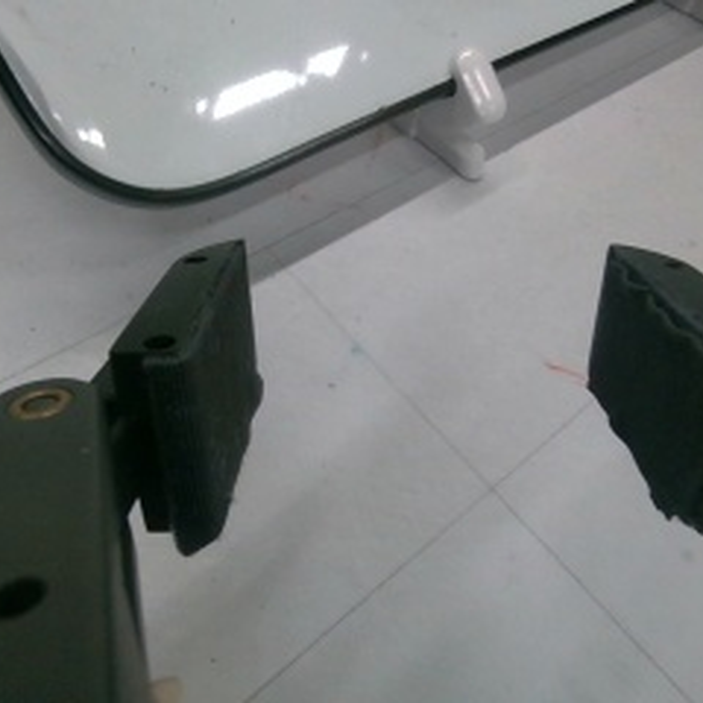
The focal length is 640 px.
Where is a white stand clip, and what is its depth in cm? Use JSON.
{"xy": [443, 121], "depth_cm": 20.1}
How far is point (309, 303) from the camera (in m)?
0.18
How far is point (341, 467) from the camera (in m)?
0.15
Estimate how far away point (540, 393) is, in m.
0.17
